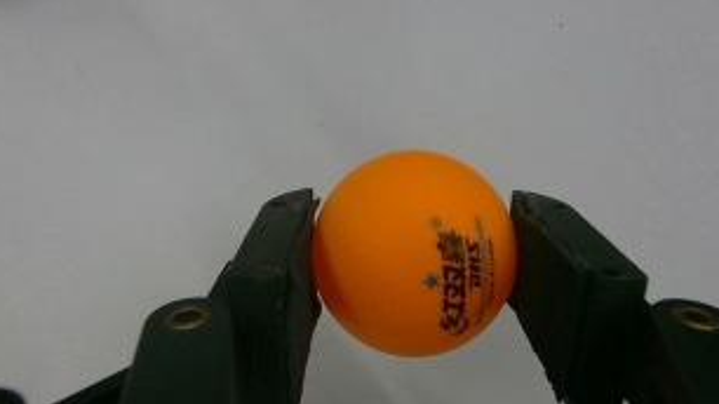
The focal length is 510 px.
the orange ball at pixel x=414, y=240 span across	1.4 inches
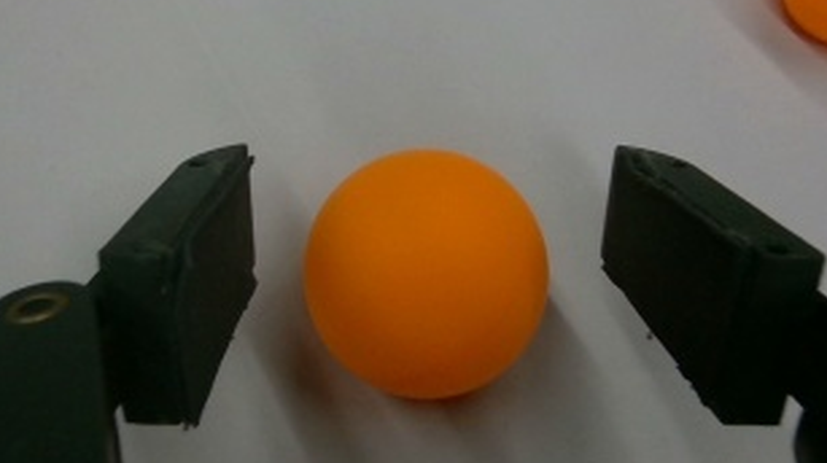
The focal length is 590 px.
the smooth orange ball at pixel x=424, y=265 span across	1.5 inches
